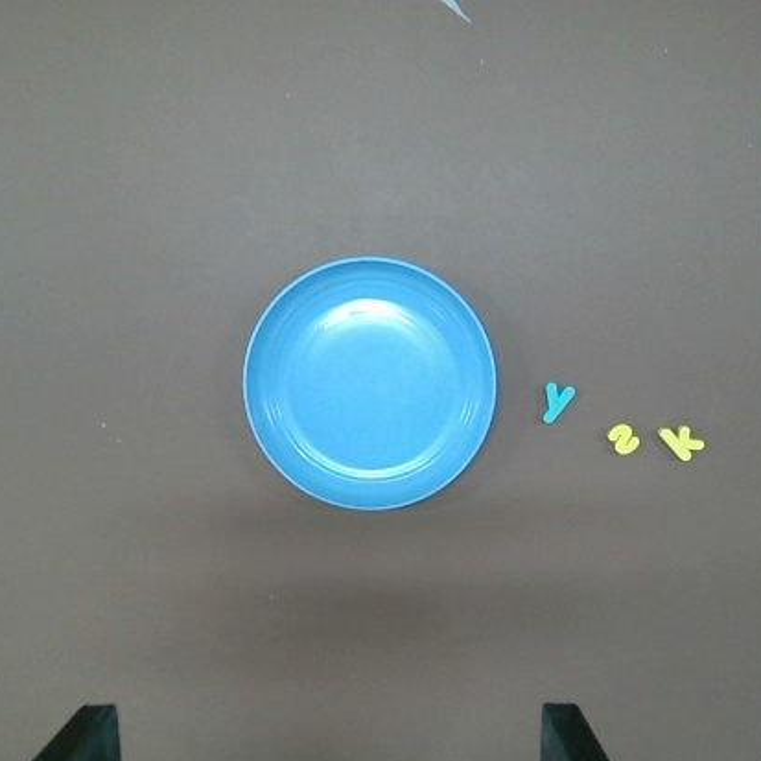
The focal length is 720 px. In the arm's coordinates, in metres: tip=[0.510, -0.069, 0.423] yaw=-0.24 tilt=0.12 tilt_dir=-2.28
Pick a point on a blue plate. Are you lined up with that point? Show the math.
Blue plate: at (369, 363)
Spot straight below the gripper: (392, 427)
Offset right in the image ~ -0.018 m
Offset up in the image ~ 0.051 m
Image right, in the arm's axes = (cos(yaw), sin(yaw)) = (cos(-0.24), sin(-0.24)) = (0.971, -0.238)
Image up, in the arm's axes = (-sin(yaw), cos(yaw)) = (0.238, 0.971)
Move = offset right * image right + offset up * image up = -0.018 * (0.971, -0.238) + 0.051 * (0.238, 0.971) = (-0.005, 0.054) m
New position = tip + move = (0.510, -0.069) + (-0.005, 0.054) = (0.505, -0.015) m
Distance to move = sqrt((-0.005)**2 + 0.054**2) = 0.054 m
Lined up (within 0.02 m)? 0.054 >= 0.02, so no
